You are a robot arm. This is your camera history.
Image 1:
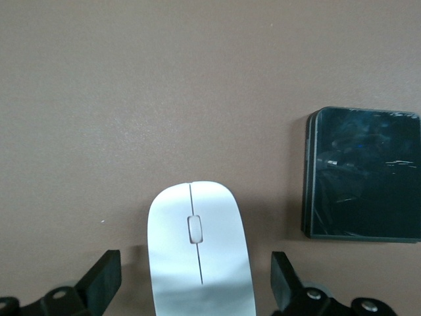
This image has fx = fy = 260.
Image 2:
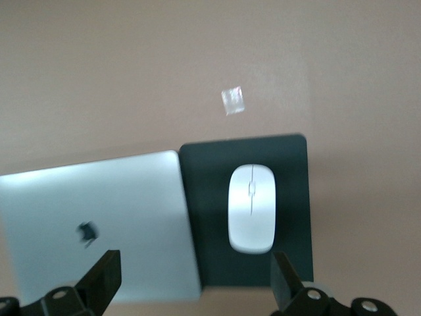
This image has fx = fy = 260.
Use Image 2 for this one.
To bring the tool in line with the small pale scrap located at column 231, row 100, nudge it right.
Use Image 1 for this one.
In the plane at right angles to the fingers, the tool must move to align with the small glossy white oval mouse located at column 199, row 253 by zero centimetres right and one centimetre up.
